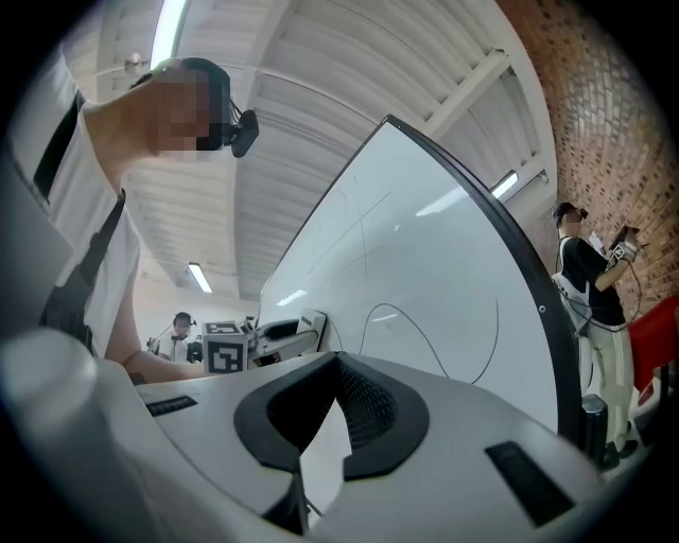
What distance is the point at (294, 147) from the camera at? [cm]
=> roughly 128.3 centimetres
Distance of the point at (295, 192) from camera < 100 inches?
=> yes
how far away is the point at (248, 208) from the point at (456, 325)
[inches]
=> roughly 88.8 inches
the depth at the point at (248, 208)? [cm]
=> roughly 179.6 centimetres
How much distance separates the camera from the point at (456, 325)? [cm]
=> roughly 12.6 centimetres
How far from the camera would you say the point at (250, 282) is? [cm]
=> roughly 337.3 centimetres
